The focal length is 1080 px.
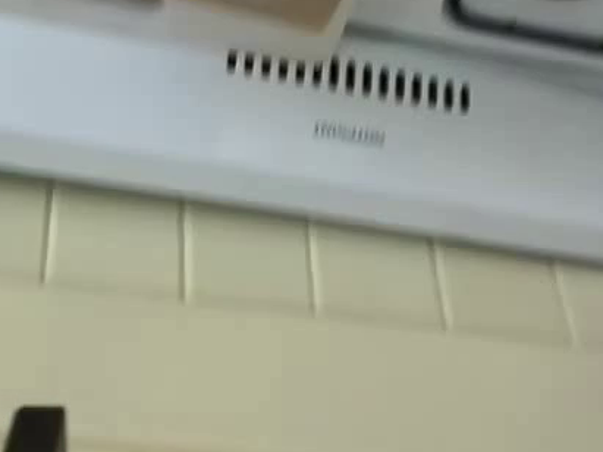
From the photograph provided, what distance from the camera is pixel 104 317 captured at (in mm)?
592

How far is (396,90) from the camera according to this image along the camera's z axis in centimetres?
69.3

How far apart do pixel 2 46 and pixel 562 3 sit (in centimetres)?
33.3

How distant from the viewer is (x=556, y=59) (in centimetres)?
72.1

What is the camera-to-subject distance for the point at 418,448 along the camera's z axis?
23.47 inches

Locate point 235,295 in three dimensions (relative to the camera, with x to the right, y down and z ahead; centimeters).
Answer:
(-4.0, 4.2, 64.4)

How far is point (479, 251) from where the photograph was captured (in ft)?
2.368

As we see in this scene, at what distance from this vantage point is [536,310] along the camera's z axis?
0.703 metres

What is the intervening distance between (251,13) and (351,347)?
0.201 metres

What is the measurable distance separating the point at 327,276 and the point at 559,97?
0.192m

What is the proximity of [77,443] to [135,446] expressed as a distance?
31 millimetres

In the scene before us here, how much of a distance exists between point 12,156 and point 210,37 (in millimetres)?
139

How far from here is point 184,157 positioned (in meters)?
0.633

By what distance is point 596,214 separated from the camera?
2.312 feet

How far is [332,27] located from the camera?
565 millimetres

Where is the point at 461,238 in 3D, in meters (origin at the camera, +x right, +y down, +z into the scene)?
(0.100, 0.009, 0.710)

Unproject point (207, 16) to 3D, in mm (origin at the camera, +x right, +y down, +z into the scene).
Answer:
(-57, -122, 646)
